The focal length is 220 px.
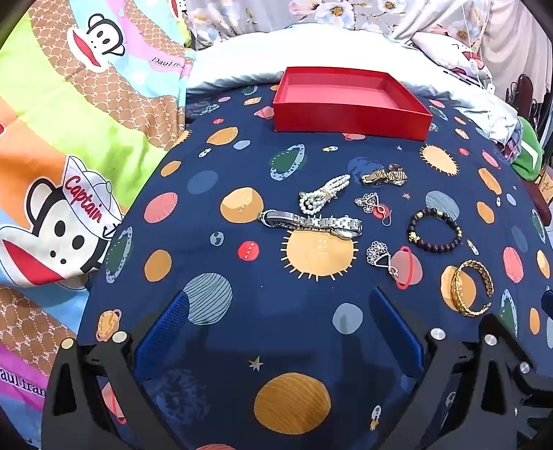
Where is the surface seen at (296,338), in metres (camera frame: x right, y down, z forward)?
(0.015, 0.085, 0.149)

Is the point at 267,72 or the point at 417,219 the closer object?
the point at 417,219

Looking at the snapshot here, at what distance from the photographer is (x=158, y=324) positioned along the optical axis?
0.08 meters

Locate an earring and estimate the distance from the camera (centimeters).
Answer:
[382,257], 18.0 centimeters

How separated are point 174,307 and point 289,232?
0.427 feet

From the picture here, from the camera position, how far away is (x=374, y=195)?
219 millimetres

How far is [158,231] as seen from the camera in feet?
0.73

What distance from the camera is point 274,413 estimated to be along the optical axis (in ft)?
0.38

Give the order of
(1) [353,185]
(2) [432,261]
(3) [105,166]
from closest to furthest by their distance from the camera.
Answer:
(2) [432,261] → (1) [353,185] → (3) [105,166]

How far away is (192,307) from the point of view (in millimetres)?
168

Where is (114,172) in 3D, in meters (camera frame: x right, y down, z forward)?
(-0.268, -0.087, 0.284)

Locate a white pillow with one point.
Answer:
[241,60]

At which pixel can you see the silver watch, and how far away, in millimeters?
[313, 223], 205 millimeters

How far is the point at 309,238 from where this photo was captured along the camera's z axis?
0.20 meters

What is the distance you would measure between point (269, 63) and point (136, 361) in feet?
2.08

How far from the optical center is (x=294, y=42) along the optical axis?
694 mm

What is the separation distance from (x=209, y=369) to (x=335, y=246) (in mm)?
150

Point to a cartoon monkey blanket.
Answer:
(63, 171)

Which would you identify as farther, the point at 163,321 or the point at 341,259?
the point at 341,259

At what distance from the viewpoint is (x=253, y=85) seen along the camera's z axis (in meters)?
0.47

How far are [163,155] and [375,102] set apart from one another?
440 millimetres
